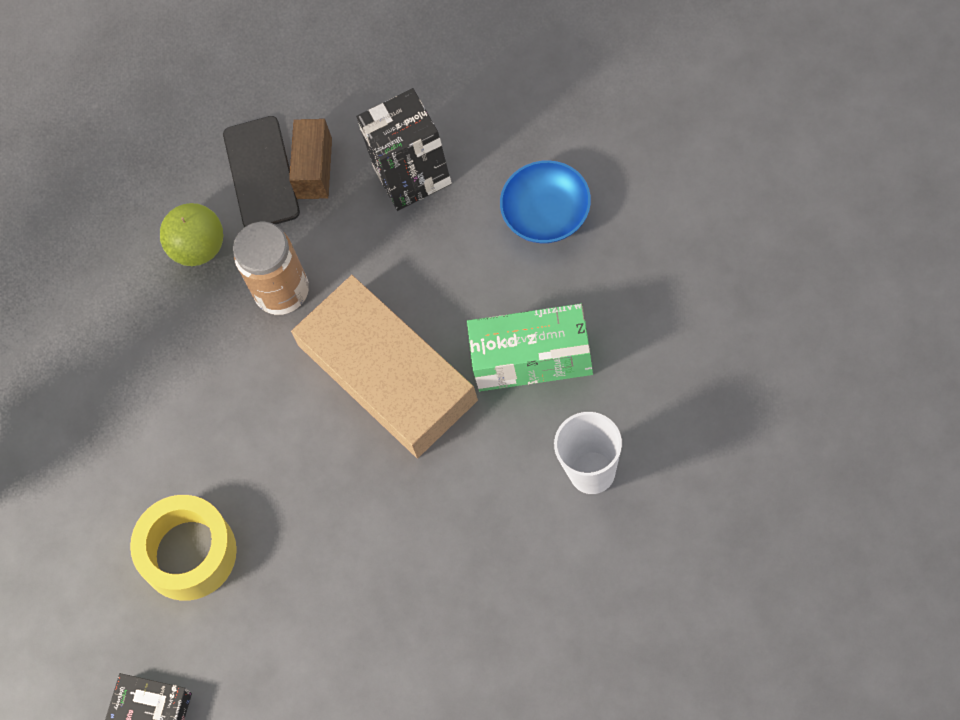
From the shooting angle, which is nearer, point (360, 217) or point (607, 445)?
point (607, 445)

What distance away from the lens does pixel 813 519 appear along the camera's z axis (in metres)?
2.165

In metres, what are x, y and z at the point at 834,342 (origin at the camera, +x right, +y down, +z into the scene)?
(0.410, -0.020, 2.240)

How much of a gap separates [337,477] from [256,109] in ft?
1.656

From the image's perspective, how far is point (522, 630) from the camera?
7.063ft

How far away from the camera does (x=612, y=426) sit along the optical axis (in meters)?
2.126

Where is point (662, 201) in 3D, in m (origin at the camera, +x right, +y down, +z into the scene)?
(0.220, -0.191, 2.330)

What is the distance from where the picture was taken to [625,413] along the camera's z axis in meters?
2.235

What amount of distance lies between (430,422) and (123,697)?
0.457 metres

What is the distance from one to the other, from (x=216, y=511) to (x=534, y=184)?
552 mm

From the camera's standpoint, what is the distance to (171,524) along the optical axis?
223.1 centimetres

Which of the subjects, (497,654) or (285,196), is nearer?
(497,654)

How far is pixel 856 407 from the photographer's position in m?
2.209

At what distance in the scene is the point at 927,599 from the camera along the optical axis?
211.9 cm

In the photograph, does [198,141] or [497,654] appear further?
[198,141]

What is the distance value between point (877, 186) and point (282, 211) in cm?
71.9

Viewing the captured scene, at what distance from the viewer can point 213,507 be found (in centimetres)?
219.4
